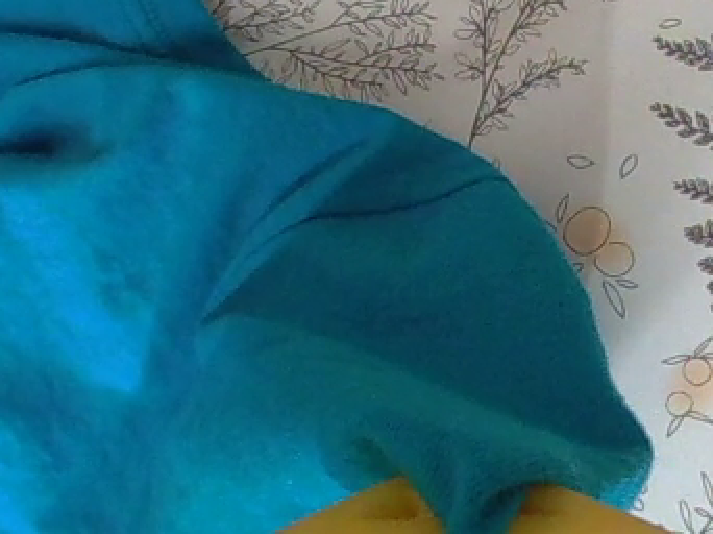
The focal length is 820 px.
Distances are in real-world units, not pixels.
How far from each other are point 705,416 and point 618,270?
1.59 inches

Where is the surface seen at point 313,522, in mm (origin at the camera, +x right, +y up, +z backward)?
(-4, -24, -80)

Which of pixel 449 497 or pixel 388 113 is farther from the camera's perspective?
pixel 388 113

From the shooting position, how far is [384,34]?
0.227m

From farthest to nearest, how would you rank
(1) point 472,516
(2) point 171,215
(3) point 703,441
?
(2) point 171,215 → (3) point 703,441 → (1) point 472,516

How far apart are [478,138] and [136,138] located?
0.088 meters

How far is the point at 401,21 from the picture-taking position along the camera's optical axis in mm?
225

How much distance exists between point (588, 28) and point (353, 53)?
67 mm

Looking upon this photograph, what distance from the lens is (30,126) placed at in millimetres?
227

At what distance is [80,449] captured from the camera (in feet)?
0.738

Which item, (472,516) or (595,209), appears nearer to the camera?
(472,516)

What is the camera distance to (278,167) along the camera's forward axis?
20.4cm

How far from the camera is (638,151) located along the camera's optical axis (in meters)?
0.199

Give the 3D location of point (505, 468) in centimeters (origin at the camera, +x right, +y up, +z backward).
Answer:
(1.5, -2.1, -8.4)

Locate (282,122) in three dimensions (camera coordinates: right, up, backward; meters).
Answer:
(-0.018, 0.036, -0.204)

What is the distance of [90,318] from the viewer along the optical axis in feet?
0.708

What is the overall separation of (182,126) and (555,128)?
0.096 metres

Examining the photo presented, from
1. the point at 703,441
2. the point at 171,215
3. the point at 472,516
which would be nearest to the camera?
the point at 472,516

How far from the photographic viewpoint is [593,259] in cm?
20.1

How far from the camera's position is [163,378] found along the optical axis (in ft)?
0.708

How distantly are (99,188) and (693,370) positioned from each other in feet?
0.503

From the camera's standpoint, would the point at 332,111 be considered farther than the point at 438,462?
Yes
